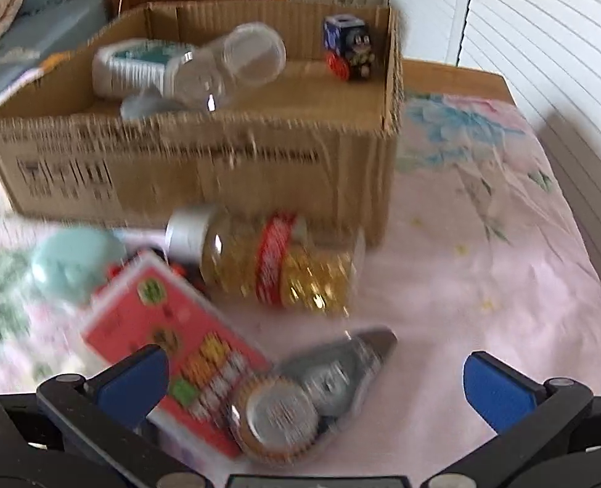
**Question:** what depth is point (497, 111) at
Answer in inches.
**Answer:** 15.1 in

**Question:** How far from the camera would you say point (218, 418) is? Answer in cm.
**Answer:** 17.2 cm

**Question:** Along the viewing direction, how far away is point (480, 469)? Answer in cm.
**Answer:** 5.9 cm

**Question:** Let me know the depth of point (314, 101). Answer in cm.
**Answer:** 35.5 cm

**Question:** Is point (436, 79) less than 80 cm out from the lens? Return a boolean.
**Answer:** true

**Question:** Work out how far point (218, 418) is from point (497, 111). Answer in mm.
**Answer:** 357 mm

